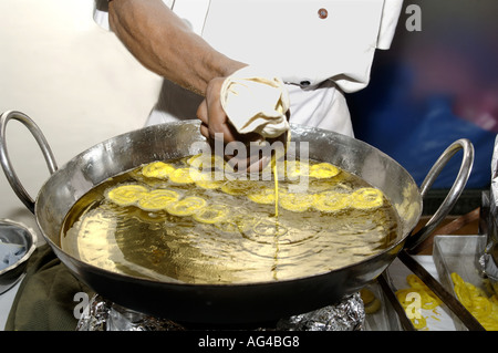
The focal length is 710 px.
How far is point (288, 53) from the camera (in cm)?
135.6
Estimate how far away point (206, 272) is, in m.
0.926
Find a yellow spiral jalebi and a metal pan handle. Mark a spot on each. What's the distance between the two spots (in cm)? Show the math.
Yellow spiral jalebi: at (186, 206), depth ≈ 108.4 cm
Metal pan handle: at (452, 191), depth ≈ 94.8 cm
Gap across the image ≈ 36.7 cm
Depth gap = 108.4 - 94.8 = 13.6 cm
Straight-line distance = sqrt(gap across the image^2 + depth gap^2) = sqrt(36.7^2 + 13.6^2) = 39.1 cm
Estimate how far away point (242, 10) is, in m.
1.351
